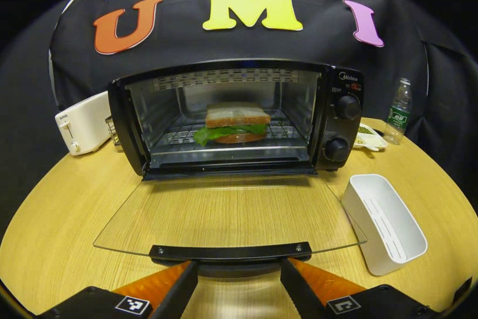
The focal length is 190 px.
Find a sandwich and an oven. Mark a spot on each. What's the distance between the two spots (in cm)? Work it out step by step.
Sandwich: pixel (237, 121), depth: about 29.7 cm
Oven: pixel (305, 94), depth: about 24.0 cm
Offset in the image plane: about 10.7 cm
Depth offset = 29.7 - 24.0 = 5.7 cm
Straight-line distance = sqrt(offset in the image plane^2 + depth offset^2) = sqrt(10.7^2 + 5.7^2) = 12.1 cm
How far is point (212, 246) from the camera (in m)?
0.217
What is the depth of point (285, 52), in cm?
48.3
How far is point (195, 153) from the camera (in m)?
0.305
